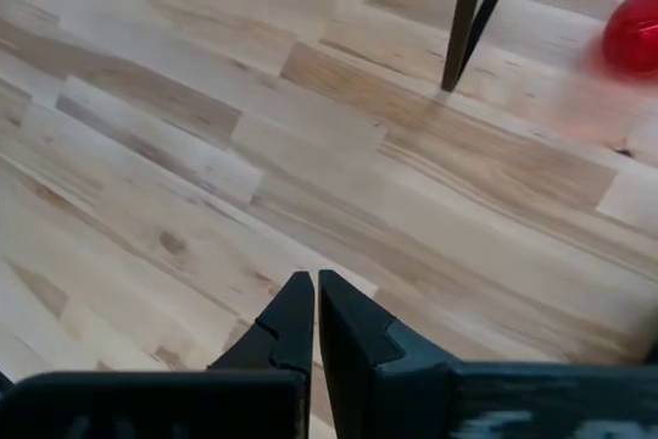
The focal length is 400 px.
forward reach from fingertips to the red vase at (631,28) - 0.204 m.
the red vase at (631,28) left-right relation to gripper - Right.
EE-frame vertical error the red vase at (631,28) - 0.084 m up.
